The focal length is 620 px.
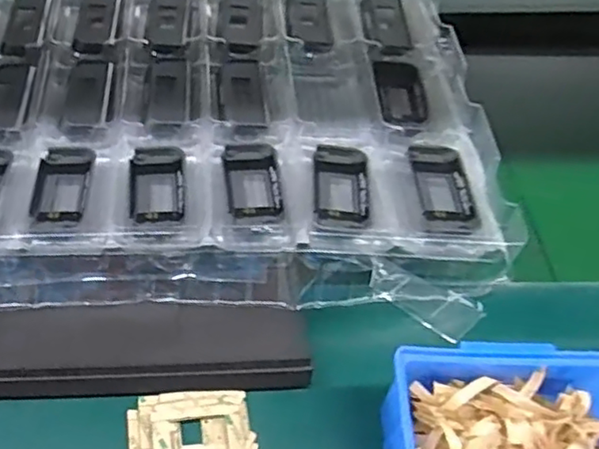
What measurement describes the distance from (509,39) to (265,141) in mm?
393

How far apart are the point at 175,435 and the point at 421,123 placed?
11.17 inches

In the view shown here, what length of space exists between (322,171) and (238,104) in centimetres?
8.7

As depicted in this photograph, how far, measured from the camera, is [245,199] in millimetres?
409

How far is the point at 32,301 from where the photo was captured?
36.7cm

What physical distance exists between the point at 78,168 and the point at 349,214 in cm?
18.2

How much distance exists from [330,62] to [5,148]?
266 mm

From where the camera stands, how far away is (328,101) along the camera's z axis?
499 millimetres

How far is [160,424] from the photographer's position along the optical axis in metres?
0.354

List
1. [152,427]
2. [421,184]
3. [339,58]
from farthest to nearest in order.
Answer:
[339,58] > [421,184] > [152,427]

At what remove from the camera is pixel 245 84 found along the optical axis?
0.476 metres

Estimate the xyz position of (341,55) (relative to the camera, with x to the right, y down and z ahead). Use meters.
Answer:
(0.029, -0.135, 0.531)

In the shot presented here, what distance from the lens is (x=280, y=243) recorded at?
1.308 feet

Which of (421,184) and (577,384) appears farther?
(421,184)

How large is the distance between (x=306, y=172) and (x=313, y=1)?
0.675 feet

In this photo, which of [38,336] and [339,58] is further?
[339,58]

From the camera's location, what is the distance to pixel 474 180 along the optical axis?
44.6cm

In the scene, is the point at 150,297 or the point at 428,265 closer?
the point at 150,297

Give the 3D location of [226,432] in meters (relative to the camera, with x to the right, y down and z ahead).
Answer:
(-0.044, 0.124, 0.357)

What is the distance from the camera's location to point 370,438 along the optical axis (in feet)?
1.226

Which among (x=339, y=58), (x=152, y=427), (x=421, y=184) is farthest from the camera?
(x=339, y=58)

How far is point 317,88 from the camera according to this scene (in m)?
0.510

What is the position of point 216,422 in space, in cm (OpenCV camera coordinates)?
(-5.1, 12.1, 36.6)
